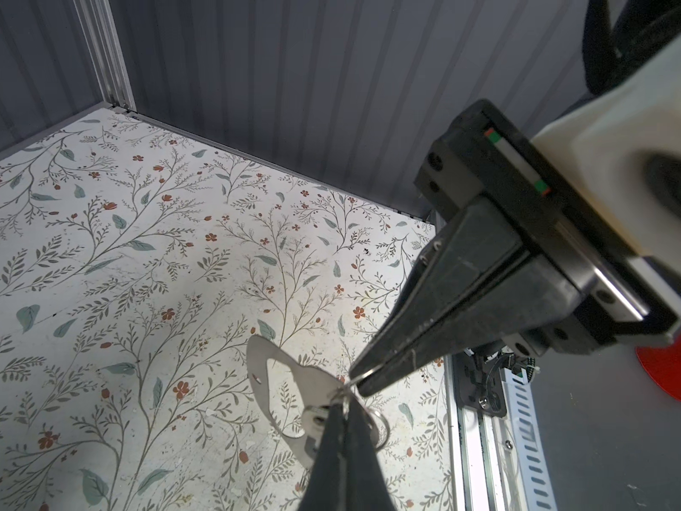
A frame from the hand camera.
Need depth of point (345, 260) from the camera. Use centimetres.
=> 48.4cm
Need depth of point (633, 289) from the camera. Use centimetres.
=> 9.8cm
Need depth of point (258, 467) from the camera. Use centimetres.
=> 28.6cm
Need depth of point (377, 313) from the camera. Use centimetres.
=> 43.5cm
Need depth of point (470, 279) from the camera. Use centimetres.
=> 9.9cm
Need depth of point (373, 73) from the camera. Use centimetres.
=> 50.5cm
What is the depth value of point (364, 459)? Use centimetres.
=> 7.0cm
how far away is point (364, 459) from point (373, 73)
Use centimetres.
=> 55.9cm
